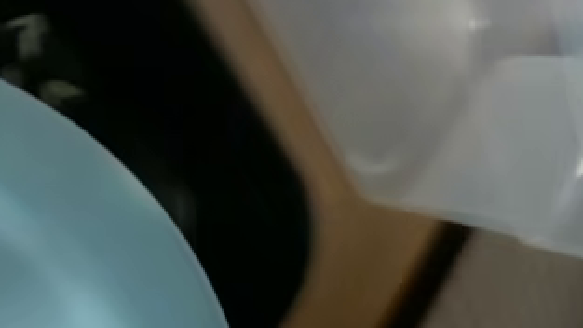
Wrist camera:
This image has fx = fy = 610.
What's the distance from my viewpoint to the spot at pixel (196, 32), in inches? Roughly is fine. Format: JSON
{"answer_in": 7}
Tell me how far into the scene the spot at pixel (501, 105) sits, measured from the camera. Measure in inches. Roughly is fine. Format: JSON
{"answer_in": 11}
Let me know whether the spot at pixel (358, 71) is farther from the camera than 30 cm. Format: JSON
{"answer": false}
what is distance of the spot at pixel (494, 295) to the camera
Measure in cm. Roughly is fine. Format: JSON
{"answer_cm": 35}
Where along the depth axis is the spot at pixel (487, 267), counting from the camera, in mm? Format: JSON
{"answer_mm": 340}
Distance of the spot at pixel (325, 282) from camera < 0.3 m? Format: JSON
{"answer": true}
